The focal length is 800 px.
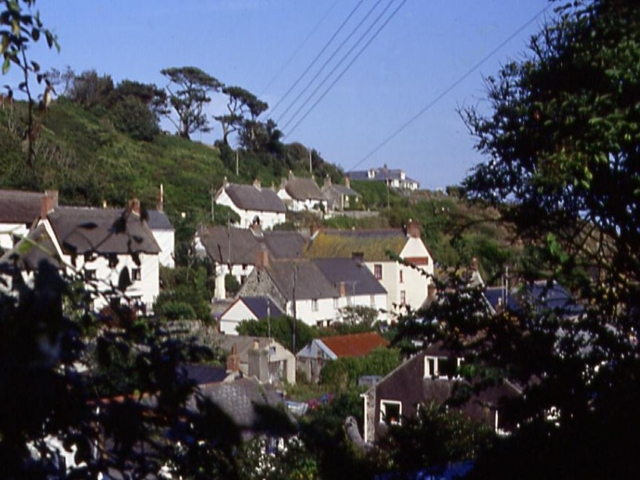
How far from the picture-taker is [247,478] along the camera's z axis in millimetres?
5187

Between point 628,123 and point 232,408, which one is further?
point 628,123

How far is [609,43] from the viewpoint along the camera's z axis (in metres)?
5.39

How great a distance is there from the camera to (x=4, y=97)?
2.23 m

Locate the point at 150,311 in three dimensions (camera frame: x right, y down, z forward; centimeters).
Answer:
(-43, 18, 199)

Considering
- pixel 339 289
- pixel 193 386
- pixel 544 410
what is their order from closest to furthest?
pixel 193 386
pixel 544 410
pixel 339 289

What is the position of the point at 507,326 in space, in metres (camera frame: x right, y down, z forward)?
(0.83, 0.38, 3.56)

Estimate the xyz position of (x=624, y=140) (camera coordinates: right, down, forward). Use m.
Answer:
(1.86, -0.61, 4.93)

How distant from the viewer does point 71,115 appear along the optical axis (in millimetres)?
21140

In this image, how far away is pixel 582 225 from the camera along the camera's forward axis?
519 cm

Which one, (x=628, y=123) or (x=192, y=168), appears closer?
(x=628, y=123)

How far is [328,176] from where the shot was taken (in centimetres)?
3492

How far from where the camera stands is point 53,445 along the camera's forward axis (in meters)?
1.61

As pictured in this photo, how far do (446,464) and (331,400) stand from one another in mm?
5603

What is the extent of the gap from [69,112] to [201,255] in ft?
32.8

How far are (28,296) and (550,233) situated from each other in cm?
344

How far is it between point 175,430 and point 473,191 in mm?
4971

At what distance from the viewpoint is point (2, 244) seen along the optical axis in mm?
2076

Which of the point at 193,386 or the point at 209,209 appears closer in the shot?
the point at 193,386

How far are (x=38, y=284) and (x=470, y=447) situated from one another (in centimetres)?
576

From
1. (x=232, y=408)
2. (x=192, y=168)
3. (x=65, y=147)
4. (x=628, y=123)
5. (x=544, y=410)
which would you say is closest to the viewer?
(x=232, y=408)

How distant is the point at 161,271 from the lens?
861cm

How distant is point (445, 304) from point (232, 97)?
1004 inches
